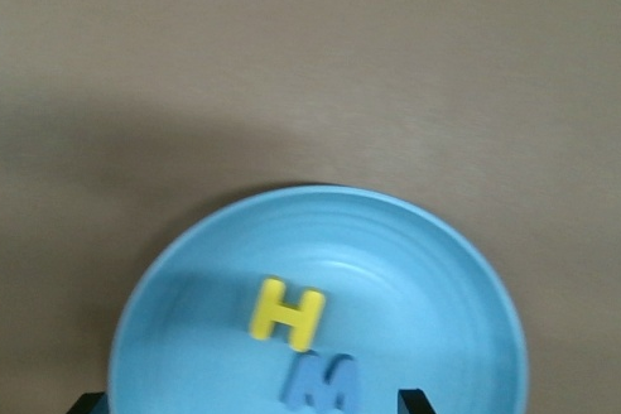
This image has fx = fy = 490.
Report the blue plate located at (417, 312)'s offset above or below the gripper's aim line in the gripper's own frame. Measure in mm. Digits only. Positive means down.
-3
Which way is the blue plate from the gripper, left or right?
right
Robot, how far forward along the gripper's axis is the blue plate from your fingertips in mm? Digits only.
83
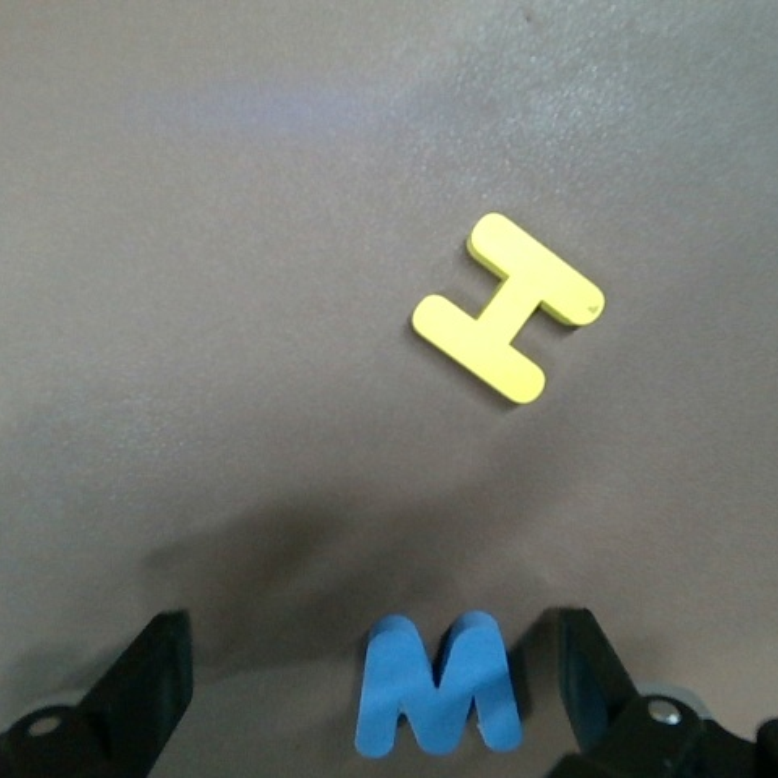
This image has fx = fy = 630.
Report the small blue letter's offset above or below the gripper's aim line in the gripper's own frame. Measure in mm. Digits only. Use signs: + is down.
+4
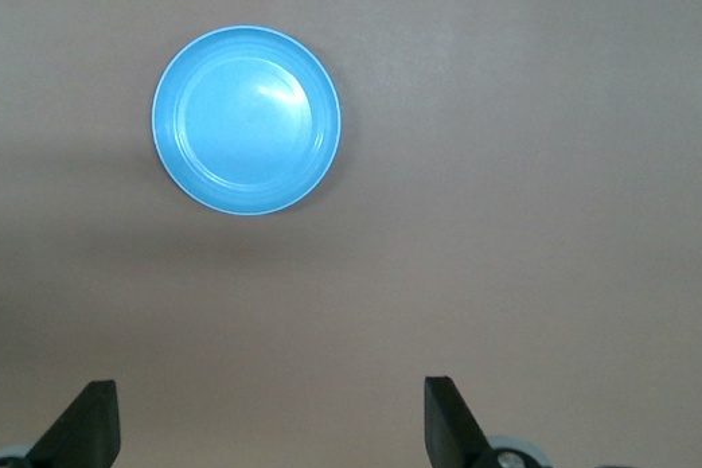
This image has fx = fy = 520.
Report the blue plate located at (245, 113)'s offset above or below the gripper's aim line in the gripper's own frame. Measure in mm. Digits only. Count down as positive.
-101
